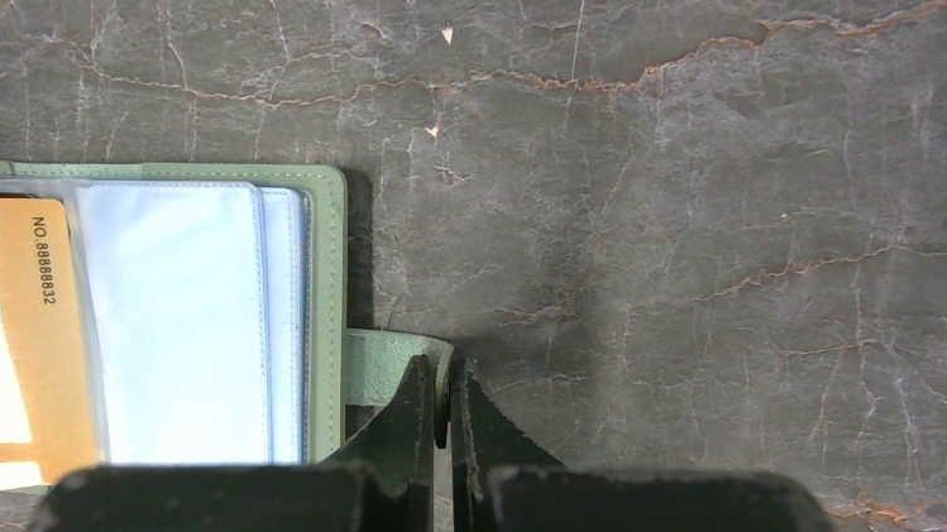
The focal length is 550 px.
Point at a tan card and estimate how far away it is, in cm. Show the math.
Location: (1, 354)
Opposite edges: (7, 199), (7, 488)
Span in pixels = 488 − 199 = 289 px
Physical span ≈ 8.4 cm
Depth = focal length × physical span / span in pixels = 550 × 8.4 / 289 = 16.0 cm
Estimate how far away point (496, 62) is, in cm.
13.8
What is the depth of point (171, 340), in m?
0.152
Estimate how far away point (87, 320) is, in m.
0.154
